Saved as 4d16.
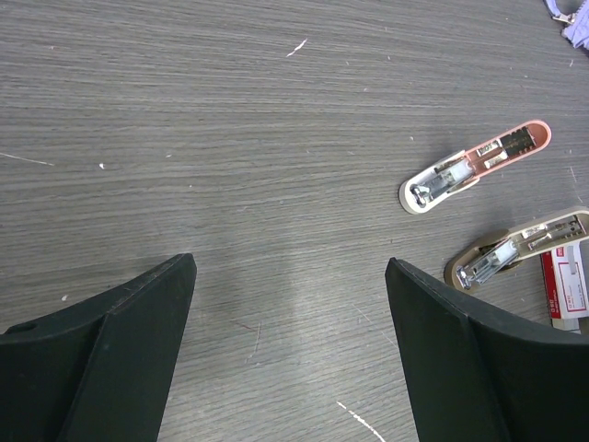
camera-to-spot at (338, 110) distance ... 268 millimeters.
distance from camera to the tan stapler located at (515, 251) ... 281 millimeters.
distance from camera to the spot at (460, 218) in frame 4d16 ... 295 millimeters.
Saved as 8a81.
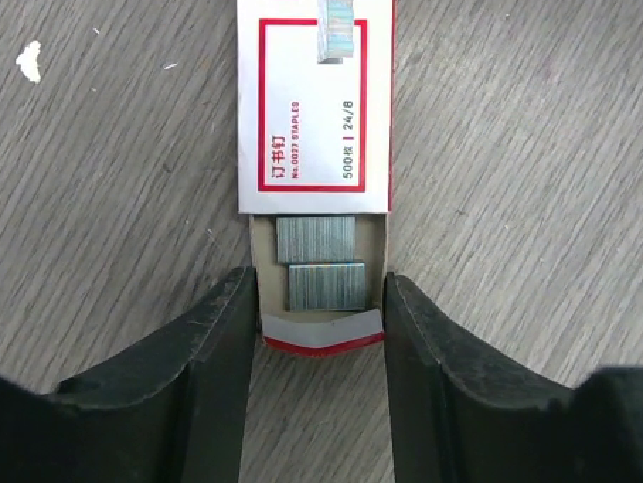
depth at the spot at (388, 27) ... 134 millimeters.
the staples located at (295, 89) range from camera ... 135 millimeters.
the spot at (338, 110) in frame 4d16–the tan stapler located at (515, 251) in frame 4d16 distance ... 177 millimeters.
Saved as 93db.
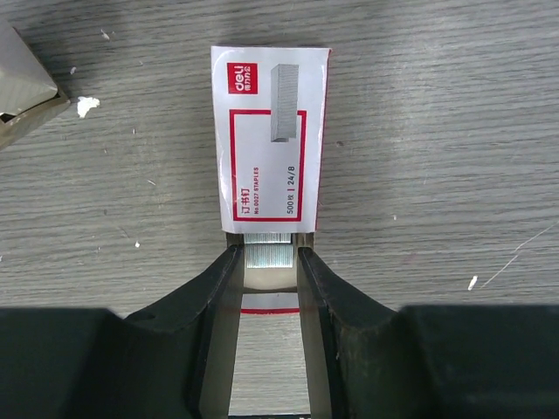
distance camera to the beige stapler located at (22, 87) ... 102 millimeters.
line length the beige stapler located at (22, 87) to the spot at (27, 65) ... 7 millimeters.
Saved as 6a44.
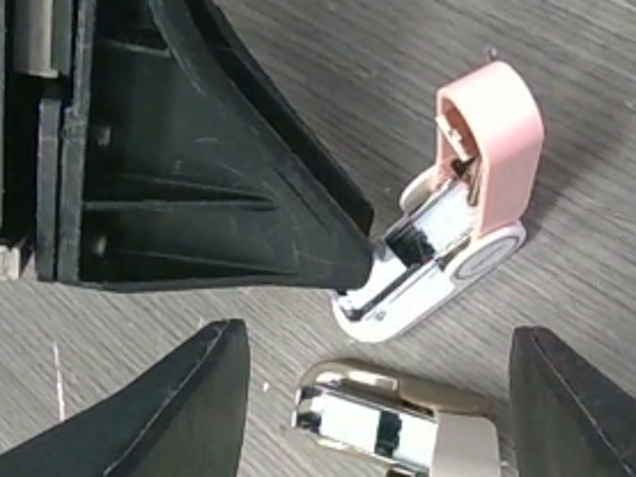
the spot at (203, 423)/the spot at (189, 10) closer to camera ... The spot at (203, 423).
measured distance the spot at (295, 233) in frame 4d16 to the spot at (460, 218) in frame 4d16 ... 148 millimeters.
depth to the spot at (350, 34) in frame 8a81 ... 133 millimeters.
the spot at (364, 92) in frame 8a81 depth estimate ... 135 millimeters.
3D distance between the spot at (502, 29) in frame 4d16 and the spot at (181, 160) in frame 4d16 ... 355 millimeters.
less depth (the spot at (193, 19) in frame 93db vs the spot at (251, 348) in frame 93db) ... The spot at (193, 19) in frame 93db.
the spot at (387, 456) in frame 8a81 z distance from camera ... 158 millimeters.
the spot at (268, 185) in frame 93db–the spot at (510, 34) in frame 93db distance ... 97 millimeters.
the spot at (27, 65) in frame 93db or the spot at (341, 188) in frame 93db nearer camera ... The spot at (27, 65) in frame 93db.
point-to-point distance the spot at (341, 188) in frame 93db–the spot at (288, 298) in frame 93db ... 58 millimeters.
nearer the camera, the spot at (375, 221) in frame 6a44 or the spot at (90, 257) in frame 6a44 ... The spot at (90, 257) in frame 6a44.
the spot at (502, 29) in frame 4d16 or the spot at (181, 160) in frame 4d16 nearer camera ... The spot at (181, 160) in frame 4d16.
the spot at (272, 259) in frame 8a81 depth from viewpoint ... 147 millimeters.
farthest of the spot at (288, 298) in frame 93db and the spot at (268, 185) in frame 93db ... The spot at (288, 298) in frame 93db.
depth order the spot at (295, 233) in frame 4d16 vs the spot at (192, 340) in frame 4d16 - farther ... The spot at (295, 233) in frame 4d16.
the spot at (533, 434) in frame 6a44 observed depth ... 124 millimeters.
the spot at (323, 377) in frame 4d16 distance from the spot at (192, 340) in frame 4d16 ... 86 millimeters.
